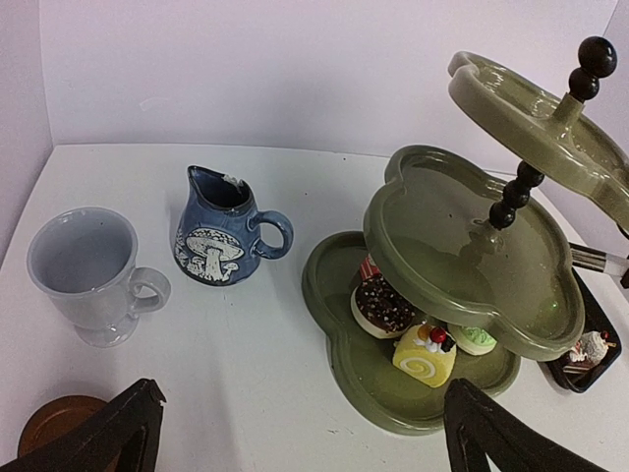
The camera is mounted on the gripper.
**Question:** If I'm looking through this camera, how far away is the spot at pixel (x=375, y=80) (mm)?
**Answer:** 514 mm

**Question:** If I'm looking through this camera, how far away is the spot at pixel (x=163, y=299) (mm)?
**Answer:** 221 mm

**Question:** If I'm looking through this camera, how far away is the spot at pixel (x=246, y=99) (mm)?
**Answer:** 487 mm

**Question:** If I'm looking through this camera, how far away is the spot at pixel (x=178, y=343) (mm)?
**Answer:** 268 mm

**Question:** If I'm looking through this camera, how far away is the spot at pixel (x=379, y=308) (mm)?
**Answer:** 314 mm

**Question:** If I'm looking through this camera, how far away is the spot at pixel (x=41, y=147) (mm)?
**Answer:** 379 mm

